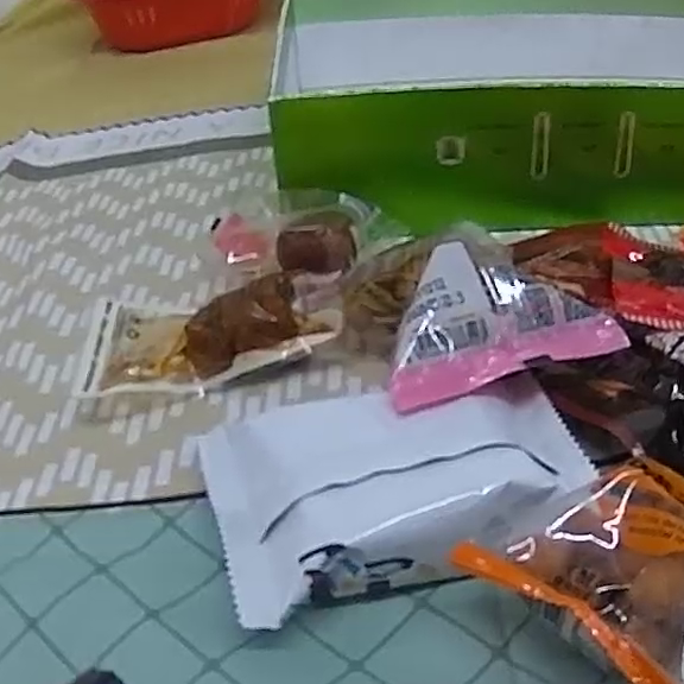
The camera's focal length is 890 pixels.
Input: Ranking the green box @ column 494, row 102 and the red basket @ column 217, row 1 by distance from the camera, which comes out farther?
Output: the red basket
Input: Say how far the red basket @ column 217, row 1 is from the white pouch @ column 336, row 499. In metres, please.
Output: Close to 0.550 metres.
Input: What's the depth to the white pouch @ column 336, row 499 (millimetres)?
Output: Roughly 226 millimetres.
